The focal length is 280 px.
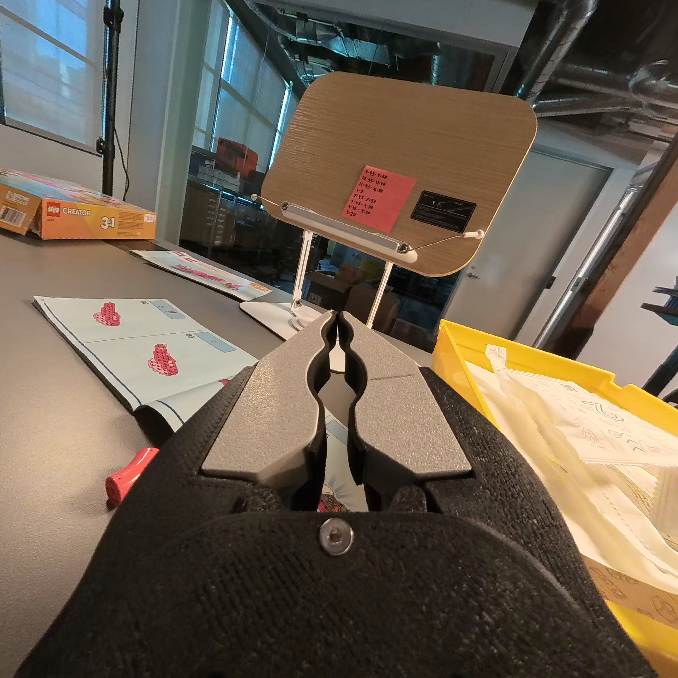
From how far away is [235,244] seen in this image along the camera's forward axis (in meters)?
4.09

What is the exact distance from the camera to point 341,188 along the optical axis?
1.345 feet

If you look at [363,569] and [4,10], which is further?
[4,10]

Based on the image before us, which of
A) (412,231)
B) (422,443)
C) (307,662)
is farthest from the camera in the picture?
(412,231)

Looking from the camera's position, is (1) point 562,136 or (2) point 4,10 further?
(1) point 562,136

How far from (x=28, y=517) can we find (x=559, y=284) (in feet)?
14.51

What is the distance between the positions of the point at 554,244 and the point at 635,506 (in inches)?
166.32

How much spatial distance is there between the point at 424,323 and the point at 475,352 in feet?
12.83

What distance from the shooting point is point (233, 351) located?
312 mm

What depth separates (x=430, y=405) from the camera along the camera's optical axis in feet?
0.27

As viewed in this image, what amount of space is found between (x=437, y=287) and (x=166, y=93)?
146.83 inches

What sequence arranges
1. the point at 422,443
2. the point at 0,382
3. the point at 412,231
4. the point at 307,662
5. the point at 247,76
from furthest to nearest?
the point at 247,76, the point at 412,231, the point at 0,382, the point at 422,443, the point at 307,662

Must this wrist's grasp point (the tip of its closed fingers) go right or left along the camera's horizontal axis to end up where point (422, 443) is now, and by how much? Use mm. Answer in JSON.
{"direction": "right", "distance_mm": 21}

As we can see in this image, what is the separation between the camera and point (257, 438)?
72mm

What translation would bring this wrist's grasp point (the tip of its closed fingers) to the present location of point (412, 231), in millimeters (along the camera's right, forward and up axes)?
(96, 217, 126)

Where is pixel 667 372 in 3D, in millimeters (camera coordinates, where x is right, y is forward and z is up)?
(1866, 1617, -188)

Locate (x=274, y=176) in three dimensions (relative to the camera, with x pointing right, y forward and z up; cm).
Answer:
(-10.1, 44.7, 25.5)

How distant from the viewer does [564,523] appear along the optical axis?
0.06 m

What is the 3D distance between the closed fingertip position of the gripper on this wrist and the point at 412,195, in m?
0.30

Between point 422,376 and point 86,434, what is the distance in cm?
20.2

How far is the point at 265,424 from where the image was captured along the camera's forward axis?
7.6cm

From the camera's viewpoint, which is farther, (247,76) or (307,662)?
(247,76)

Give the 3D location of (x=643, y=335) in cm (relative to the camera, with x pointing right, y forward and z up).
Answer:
(387.9, 362.7, 3.8)

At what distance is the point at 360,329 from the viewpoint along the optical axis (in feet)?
0.38

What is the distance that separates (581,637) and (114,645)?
65mm

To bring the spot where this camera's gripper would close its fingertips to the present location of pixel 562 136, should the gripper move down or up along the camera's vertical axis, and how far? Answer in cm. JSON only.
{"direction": "up", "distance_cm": 214.1}

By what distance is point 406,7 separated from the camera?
216.0cm
